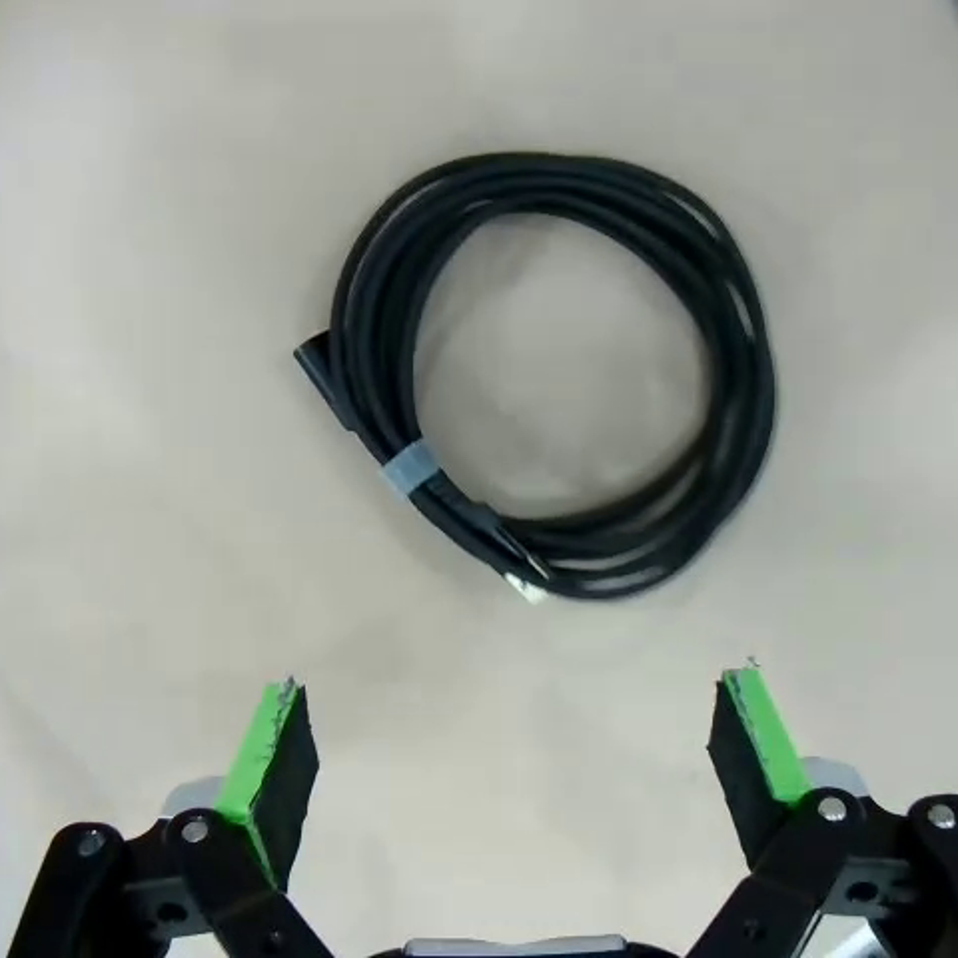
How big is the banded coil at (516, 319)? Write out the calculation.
Actual span ≈ 14.6 cm
Edges: (384, 205), (737, 508)
Apparent span = √((737 − 384)² + (508 − 205)²) = 465 px
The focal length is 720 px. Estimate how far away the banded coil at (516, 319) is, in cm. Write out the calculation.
Depth = focal length × actual span / apparent span = 720 × 14.6 / 465 = 22.6 cm
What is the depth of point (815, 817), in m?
0.092
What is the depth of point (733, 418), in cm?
22.0
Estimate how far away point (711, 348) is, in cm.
22.1
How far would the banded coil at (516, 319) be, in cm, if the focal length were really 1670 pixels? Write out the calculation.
Depth = focal length × actual span / apparent span = 1670 × 14.6 / 465 = 52.4 cm
